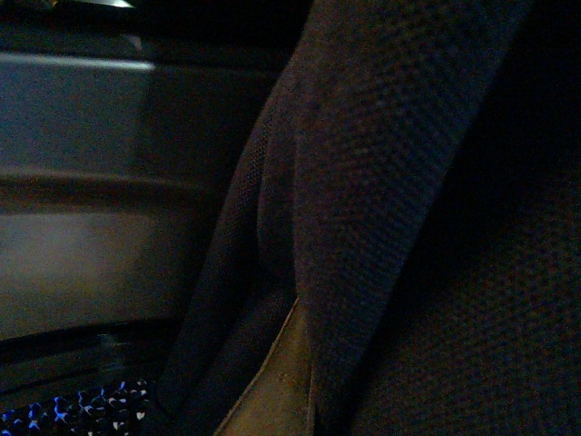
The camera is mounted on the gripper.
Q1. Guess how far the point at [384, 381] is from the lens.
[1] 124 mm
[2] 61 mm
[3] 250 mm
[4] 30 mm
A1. 2

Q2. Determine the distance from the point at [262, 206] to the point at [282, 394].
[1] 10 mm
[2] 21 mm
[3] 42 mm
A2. 3

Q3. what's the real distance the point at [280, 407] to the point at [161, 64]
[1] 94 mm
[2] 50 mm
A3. 1

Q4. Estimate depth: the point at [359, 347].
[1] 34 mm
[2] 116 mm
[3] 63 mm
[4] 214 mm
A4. 3

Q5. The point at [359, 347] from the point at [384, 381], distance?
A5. 7 mm.

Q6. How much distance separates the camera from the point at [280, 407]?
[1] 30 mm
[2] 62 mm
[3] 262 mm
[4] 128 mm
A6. 2

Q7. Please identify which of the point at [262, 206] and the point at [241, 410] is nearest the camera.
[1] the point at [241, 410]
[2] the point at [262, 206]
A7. 1

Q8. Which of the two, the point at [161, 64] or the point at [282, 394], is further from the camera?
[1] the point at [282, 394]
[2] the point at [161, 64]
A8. 2

